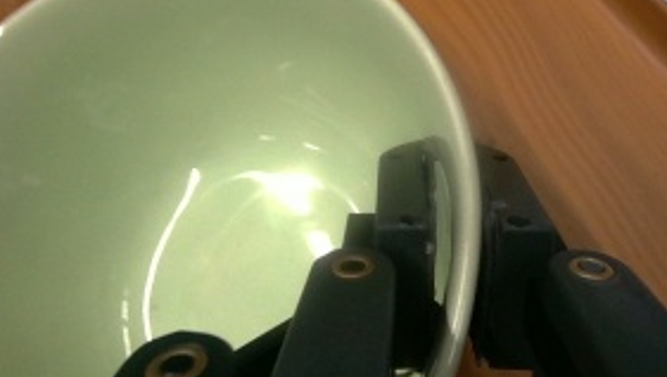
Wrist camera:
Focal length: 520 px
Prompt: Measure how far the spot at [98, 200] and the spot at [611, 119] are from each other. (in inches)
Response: approx. 6.2 inches

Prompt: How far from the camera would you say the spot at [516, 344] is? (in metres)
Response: approx. 0.075 metres

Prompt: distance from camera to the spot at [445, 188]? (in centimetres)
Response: approx. 8.7 centimetres

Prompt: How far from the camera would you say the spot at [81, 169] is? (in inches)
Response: approx. 6.4 inches

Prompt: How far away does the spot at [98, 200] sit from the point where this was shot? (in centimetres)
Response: approx. 17.0 centimetres

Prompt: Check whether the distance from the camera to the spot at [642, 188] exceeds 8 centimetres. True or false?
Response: true

